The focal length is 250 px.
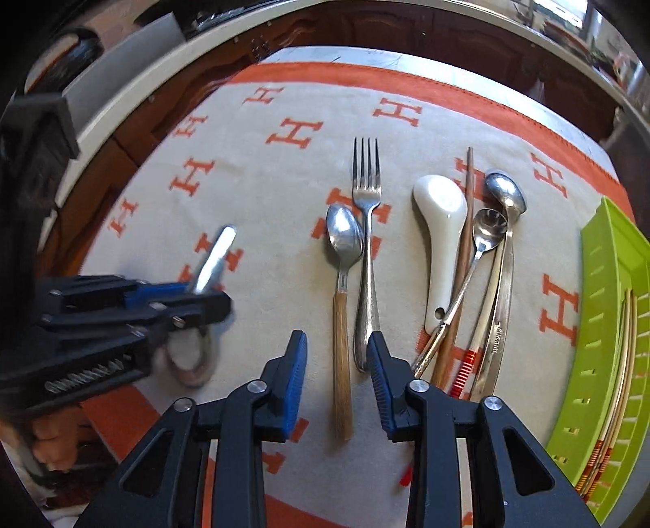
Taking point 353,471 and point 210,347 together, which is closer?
point 353,471

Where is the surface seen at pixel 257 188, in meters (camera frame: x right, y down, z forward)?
(-0.064, -0.074, 0.187)

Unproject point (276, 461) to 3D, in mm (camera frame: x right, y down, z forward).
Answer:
(-36, 110, 118)

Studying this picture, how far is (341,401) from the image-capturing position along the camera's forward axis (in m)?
0.125

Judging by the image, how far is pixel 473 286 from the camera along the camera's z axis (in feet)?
0.471

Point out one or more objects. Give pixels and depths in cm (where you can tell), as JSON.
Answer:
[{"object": "wooden-handled spoon", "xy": [343, 284], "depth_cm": 15.1}, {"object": "fork", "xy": [367, 243], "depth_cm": 15.7}, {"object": "white ceramic spoon", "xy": [441, 227], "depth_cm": 14.3}, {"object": "green tray", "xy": [605, 284]}]

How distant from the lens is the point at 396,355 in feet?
0.446

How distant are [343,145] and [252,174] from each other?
8.2 cm

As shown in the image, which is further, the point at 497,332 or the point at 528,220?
the point at 528,220

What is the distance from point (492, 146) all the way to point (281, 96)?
0.246 meters

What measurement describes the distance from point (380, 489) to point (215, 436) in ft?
0.357

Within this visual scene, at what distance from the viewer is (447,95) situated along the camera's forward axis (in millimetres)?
220

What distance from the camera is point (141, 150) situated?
0.287 m

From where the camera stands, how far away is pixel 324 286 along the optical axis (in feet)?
0.502

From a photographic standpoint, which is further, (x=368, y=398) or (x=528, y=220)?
(x=528, y=220)

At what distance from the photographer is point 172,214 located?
0.191 metres

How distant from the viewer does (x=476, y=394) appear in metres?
0.119

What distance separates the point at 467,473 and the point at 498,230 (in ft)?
0.536
